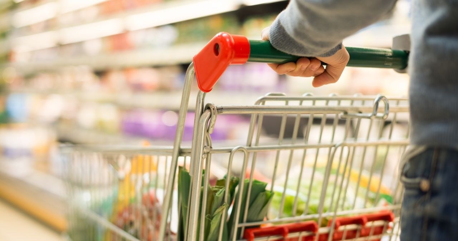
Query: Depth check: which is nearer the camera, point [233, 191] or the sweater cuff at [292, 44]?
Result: the sweater cuff at [292, 44]
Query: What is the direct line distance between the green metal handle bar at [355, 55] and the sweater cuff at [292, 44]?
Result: 156 mm
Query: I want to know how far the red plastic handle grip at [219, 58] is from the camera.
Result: 716 mm
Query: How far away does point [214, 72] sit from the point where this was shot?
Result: 727 mm
